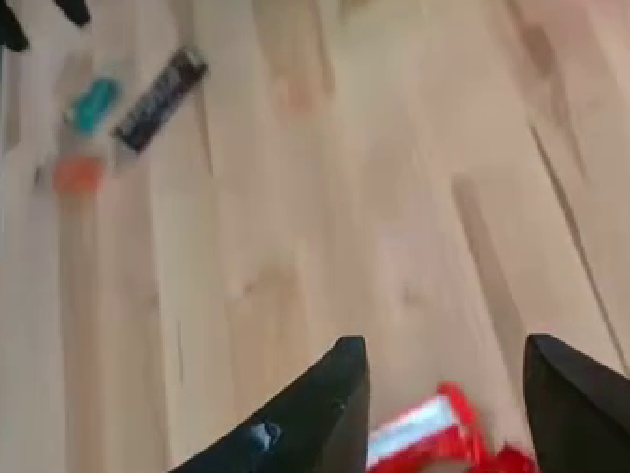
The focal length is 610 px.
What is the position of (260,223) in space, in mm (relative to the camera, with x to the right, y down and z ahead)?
(-27, -7, 335)

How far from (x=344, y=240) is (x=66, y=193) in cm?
22.0

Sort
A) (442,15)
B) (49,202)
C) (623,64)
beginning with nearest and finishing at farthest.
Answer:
(623,64)
(442,15)
(49,202)

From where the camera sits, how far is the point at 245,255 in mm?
333

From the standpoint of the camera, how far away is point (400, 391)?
10.30 inches

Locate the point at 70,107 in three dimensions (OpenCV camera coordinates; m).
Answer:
(-0.168, -0.090, 0.459)

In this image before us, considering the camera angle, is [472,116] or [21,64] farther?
[21,64]

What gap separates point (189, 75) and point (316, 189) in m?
0.131

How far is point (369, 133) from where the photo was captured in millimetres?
318

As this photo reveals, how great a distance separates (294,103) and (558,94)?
0.483 ft

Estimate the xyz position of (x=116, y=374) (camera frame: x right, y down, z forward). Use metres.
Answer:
(-0.108, 0.077, 0.353)

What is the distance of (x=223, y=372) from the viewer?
315 millimetres

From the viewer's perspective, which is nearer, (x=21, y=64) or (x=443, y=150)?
(x=443, y=150)

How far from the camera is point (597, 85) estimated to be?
0.855ft

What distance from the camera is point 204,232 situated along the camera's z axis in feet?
1.161

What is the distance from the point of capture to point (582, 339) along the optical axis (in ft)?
0.749

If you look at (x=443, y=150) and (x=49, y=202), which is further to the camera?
(x=49, y=202)

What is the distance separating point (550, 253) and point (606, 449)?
18.9cm

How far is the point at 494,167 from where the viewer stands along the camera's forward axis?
274 mm

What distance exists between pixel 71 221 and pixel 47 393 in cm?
10.9

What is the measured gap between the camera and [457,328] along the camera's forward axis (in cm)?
25.8

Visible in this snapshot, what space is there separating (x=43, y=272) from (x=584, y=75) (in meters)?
0.342

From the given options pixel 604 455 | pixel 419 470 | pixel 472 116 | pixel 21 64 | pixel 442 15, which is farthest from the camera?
pixel 21 64
